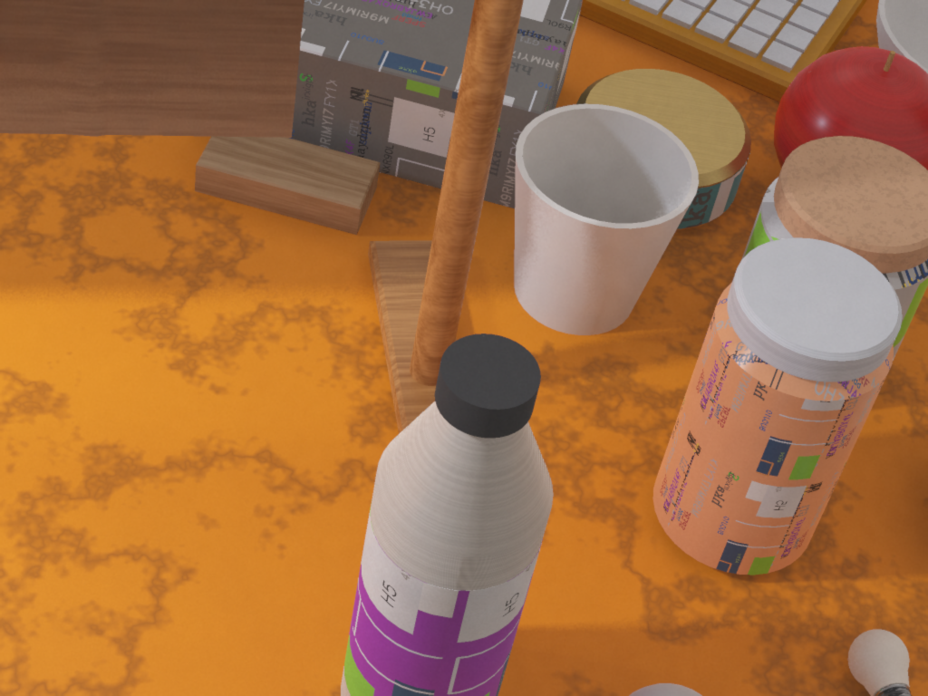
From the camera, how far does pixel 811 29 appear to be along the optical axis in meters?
0.951

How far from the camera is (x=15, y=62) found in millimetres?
621

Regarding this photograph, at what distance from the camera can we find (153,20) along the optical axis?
61.6 cm

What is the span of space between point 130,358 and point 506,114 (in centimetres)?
20.0

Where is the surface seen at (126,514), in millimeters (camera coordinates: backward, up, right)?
(-697, -64, -130)

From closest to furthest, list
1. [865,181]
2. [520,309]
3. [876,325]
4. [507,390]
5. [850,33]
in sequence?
[507,390] → [876,325] → [865,181] → [520,309] → [850,33]

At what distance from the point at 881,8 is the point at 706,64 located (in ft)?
0.302

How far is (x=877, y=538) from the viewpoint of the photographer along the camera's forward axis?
742 millimetres

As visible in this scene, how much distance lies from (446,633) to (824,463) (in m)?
0.169

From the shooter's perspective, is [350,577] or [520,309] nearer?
[350,577]

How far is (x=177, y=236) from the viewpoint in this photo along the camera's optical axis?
0.804m

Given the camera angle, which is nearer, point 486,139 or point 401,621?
point 401,621

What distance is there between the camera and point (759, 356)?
0.636 metres

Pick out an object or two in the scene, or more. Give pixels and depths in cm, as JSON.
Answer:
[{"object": "block", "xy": [289, 178], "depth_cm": 81.4}, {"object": "bottle", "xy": [452, 532], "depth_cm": 54.9}]

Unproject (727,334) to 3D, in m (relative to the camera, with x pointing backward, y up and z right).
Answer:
(-0.649, 0.005, 0.094)

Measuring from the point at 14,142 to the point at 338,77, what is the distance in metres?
0.153

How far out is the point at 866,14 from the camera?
0.997 meters

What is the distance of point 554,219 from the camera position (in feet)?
2.436
